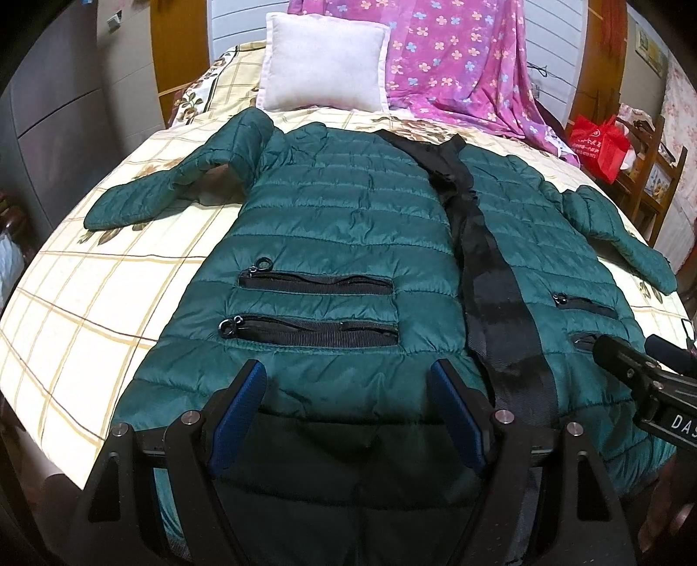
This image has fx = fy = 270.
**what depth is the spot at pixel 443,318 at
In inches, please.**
6.3

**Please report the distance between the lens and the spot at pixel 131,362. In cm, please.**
16.3

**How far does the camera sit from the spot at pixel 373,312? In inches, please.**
6.7

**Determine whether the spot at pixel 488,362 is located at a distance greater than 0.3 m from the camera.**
No.

